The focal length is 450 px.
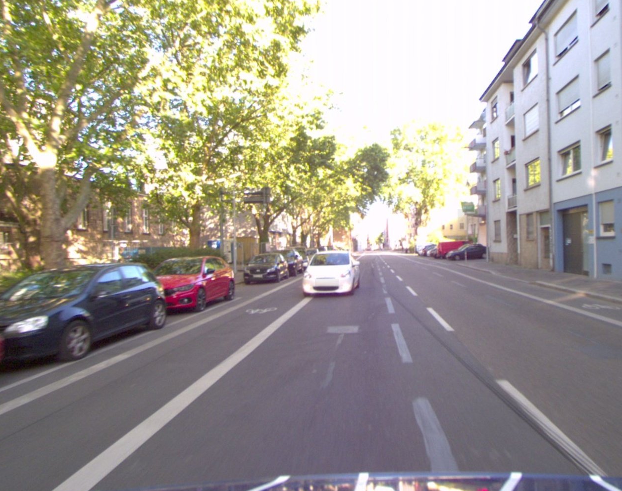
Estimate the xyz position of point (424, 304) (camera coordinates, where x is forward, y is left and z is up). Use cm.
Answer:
(1241, -329, -166)

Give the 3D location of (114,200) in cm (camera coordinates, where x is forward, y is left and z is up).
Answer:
(3804, 1517, 356)

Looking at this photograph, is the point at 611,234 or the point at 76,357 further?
the point at 611,234

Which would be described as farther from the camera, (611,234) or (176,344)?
(611,234)

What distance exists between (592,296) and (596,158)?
22.2ft

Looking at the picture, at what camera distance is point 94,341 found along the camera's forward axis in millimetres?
7893

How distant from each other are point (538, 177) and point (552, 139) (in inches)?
212

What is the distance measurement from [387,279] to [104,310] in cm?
1496

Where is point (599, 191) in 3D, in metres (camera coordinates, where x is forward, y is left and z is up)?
(16.12, -11.22, 2.09)

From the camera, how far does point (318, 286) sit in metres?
14.0

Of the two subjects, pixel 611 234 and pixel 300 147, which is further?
pixel 300 147

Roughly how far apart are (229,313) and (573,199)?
1537cm

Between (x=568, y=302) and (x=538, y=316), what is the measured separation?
10.9ft

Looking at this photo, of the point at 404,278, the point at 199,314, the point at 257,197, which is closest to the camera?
the point at 199,314

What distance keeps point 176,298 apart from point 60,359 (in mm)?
4810

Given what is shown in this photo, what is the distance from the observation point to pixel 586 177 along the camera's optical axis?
1726cm

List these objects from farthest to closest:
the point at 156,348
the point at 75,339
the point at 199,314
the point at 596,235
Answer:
the point at 596,235 → the point at 199,314 → the point at 156,348 → the point at 75,339

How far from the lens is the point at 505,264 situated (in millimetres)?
28646

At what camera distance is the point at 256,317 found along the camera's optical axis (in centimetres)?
1165

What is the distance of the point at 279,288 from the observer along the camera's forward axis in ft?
65.1

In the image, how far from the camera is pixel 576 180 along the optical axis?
1813cm

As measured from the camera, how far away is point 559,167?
19.9 meters

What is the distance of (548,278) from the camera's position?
19.3m
